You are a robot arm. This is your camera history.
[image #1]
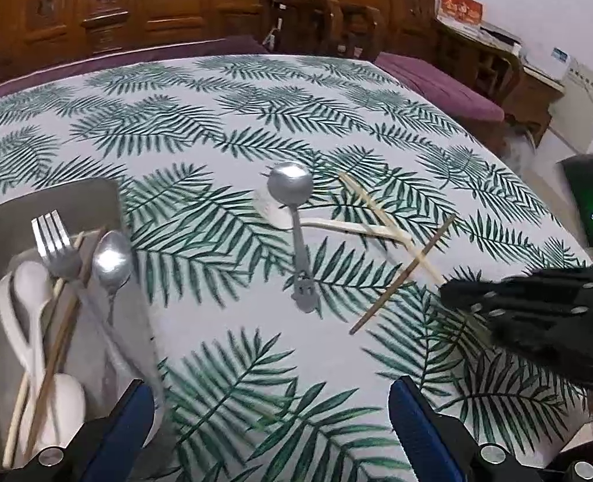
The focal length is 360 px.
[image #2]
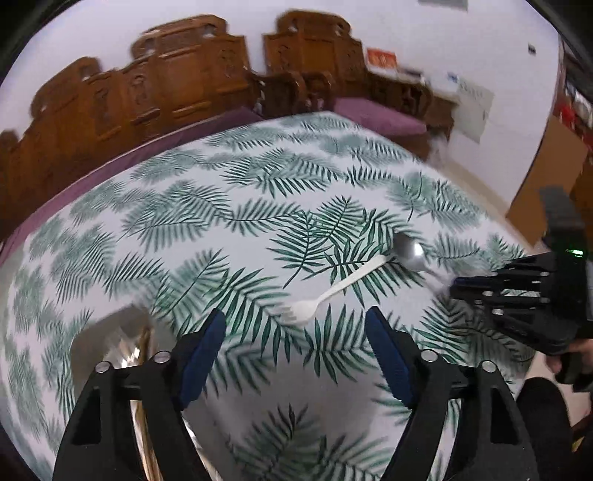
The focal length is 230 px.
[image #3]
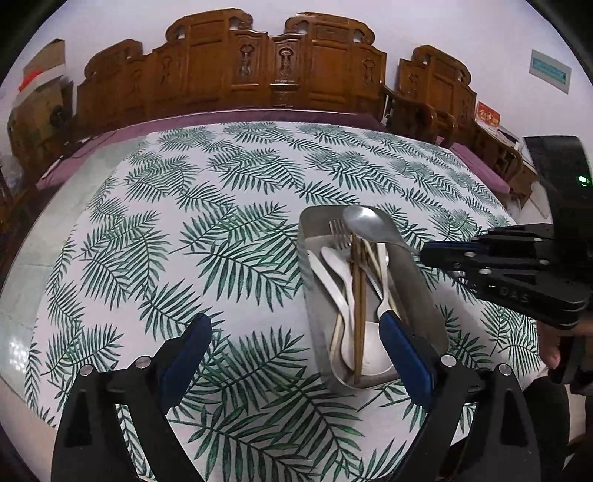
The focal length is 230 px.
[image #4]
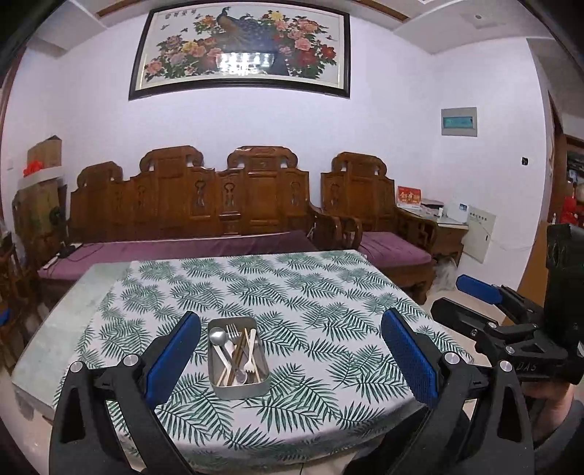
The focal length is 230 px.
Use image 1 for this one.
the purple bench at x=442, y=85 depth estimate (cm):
110
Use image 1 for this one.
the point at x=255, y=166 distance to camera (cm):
37
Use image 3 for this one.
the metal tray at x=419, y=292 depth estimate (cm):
22
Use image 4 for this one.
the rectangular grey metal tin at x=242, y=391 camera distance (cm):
36
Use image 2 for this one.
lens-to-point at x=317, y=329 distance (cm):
21
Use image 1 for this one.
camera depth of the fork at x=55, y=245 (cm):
23
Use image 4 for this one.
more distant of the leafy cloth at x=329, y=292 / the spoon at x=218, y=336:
leafy cloth
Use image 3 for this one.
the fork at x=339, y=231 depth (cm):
30
